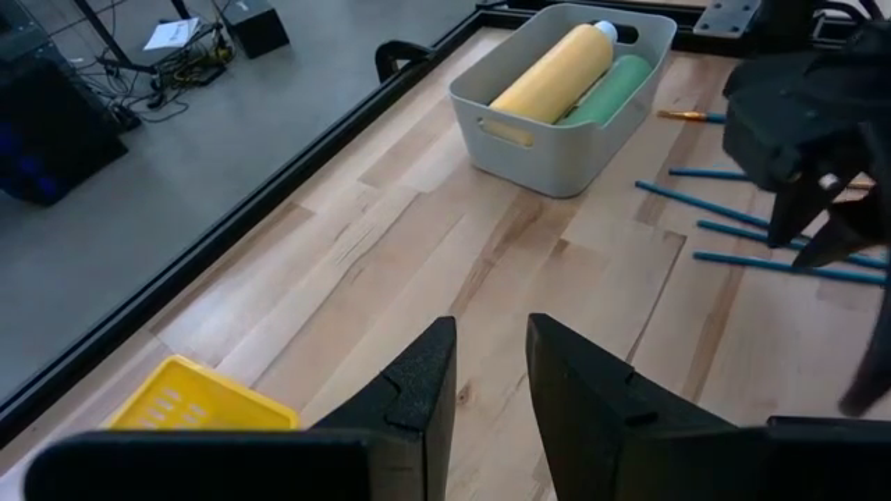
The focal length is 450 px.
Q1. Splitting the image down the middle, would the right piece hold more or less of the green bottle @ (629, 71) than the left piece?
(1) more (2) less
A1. 1

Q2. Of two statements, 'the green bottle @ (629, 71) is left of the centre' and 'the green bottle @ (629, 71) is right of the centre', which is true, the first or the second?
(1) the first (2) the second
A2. 2

